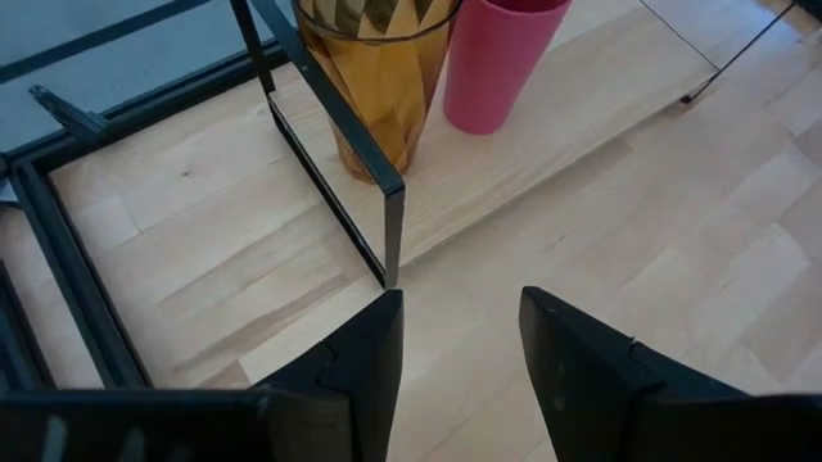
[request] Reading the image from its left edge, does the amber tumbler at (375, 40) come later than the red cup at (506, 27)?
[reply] No
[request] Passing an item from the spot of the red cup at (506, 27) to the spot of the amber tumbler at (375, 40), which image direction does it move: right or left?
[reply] Left
